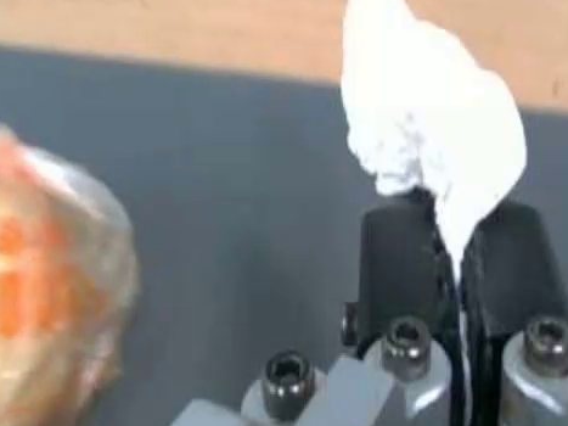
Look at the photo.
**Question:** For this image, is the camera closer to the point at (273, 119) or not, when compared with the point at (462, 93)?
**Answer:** Nope

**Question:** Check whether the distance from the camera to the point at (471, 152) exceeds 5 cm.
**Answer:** Yep

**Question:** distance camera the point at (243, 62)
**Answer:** Maybe 27.5 cm.

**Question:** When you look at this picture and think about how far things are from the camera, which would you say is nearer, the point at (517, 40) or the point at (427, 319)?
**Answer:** The point at (427, 319) is the nearer one.

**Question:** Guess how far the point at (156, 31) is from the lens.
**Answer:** Depth: 29.2 cm.

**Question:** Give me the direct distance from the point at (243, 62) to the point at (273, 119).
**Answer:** That's roughly 3.6 cm.

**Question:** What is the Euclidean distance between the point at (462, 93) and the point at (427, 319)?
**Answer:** Looks like 3.7 cm.

